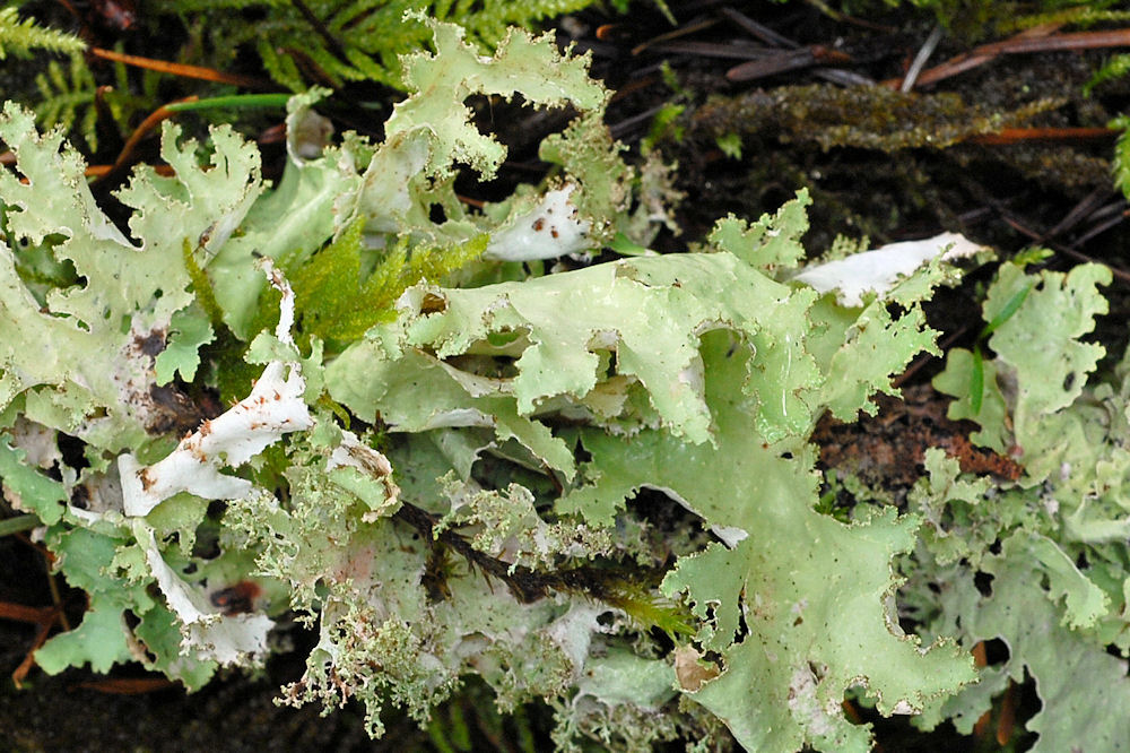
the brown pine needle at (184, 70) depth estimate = 14.1 cm
